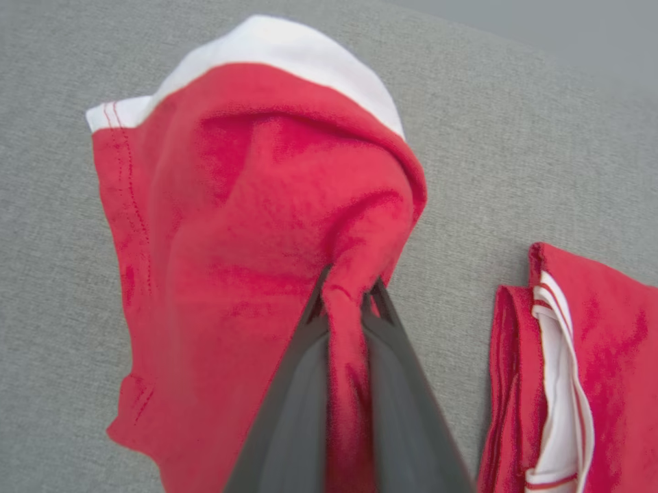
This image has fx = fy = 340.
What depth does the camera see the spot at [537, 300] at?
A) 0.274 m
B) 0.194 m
B
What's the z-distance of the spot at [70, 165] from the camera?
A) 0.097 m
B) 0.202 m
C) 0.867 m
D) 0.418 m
B
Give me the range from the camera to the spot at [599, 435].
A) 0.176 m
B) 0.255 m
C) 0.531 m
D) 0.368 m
A
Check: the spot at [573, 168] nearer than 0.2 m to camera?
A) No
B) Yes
A
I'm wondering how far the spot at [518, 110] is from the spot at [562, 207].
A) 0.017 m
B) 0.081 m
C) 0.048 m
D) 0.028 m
B
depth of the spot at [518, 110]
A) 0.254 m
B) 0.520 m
A
